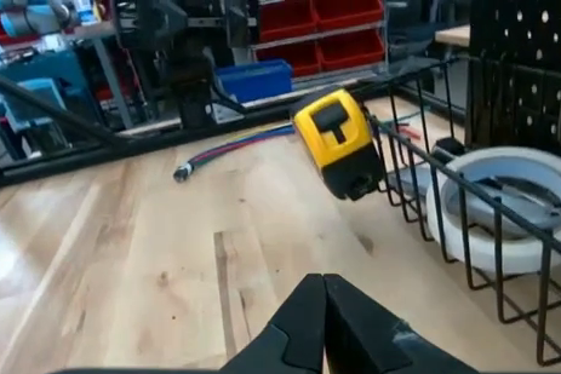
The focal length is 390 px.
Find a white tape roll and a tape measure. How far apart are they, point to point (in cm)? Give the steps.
White tape roll: pixel (525, 164), depth ≈ 27.4 cm
Tape measure: pixel (328, 119), depth ≈ 29.3 cm
Difference across the image ≈ 14.3 cm
Depth difference = 29.3 − 27.4 = 1.9 cm
Distance = √(difference across the image² + depth difference²) = √(14.3² + 1.9²) = 14.4 cm
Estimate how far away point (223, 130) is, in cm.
68.1
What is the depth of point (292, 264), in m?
0.334
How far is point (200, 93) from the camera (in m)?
0.661
